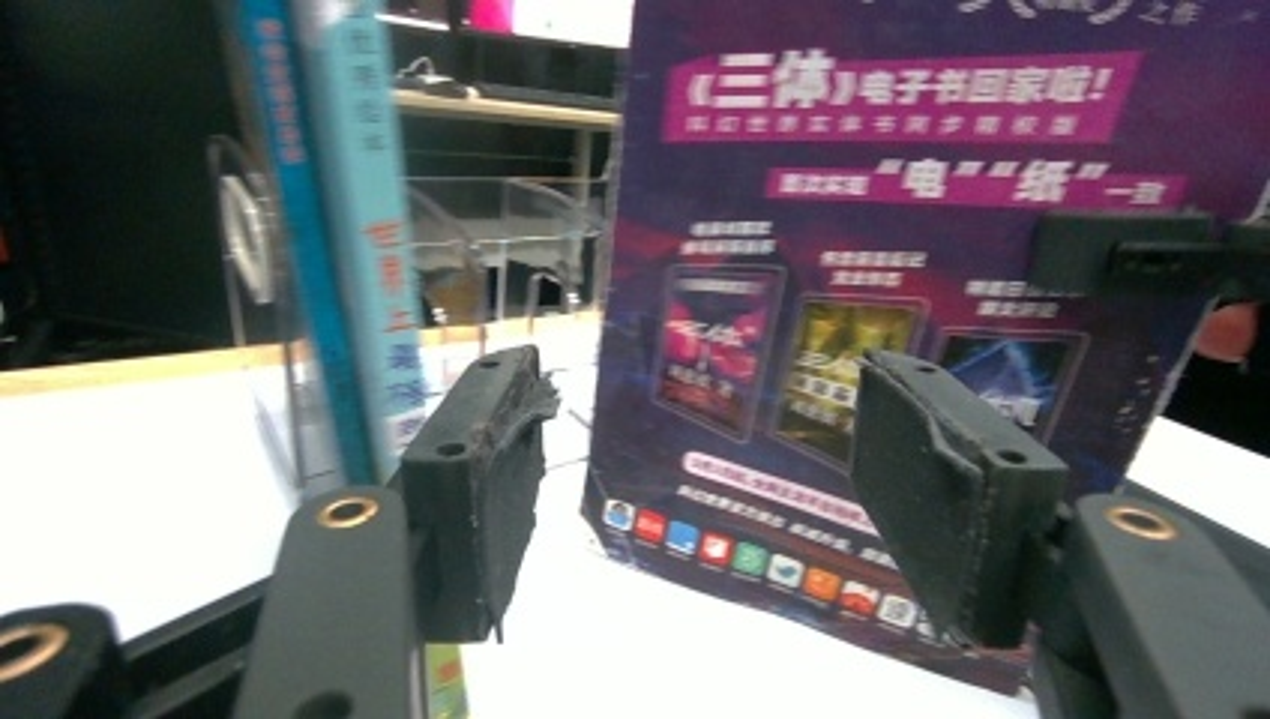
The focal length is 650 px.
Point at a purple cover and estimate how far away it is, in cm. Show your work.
Pixel: (861, 136)
Edges: (612, 293), (1184, 351)
Size in pixels = √((1184 − 612)² + (351 − 293)²) = 575 px
Actual size ≈ 18.2 cm
Depth = focal length × actual size / size in pixels = 650 × 18.2 / 575 = 20.6 cm
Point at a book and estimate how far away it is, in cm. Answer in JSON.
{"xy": [342, 37], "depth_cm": 10.5}
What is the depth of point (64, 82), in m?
1.394
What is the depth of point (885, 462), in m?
0.094
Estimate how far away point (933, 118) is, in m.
0.194
